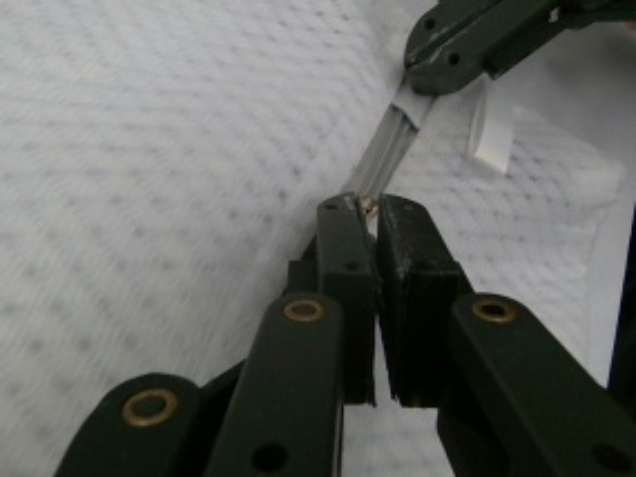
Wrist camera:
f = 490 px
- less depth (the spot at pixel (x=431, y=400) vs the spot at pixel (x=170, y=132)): spot at pixel (x=431, y=400)
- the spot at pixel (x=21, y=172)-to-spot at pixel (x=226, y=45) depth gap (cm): 2.7
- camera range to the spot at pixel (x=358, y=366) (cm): 8.0
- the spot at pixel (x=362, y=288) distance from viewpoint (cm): 7.9
